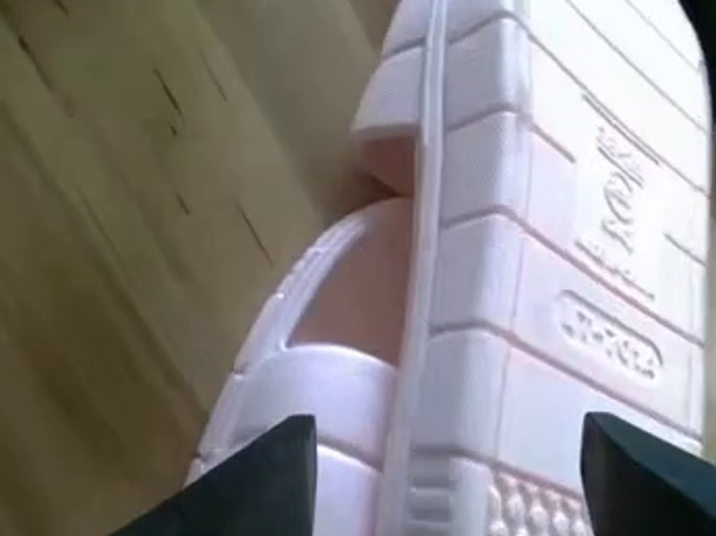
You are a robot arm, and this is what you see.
In the pointing direction, the distance still to close between the jaws and the pink slide at x=537, y=346 is 3.5 cm.
Getting the TCP in line with the pink slide at x=537, y=346 takes 1.9 cm to the right and 0.2 cm up.
